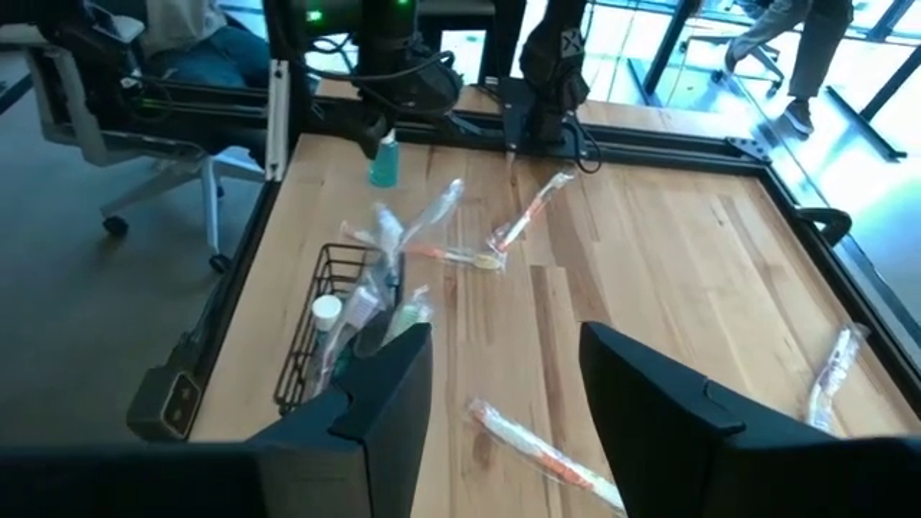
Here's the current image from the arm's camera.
With respect to the gripper tips, the lateral displacement of the station near (343,324) is 9 cm left.
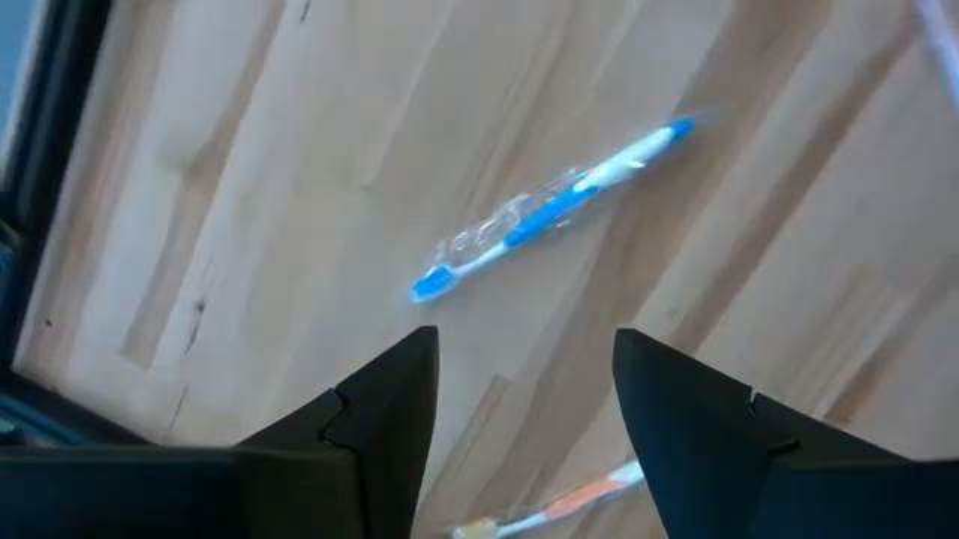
With respect to the gripper tips, the lateral displacement of the blue toothbrush near (547,217) is 3 cm right.
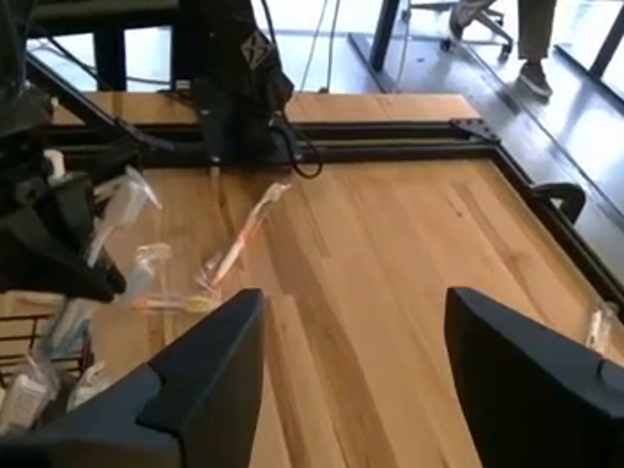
With respect to the gripper tips, the lateral displacement of the station near (36,369) is 16 cm left.
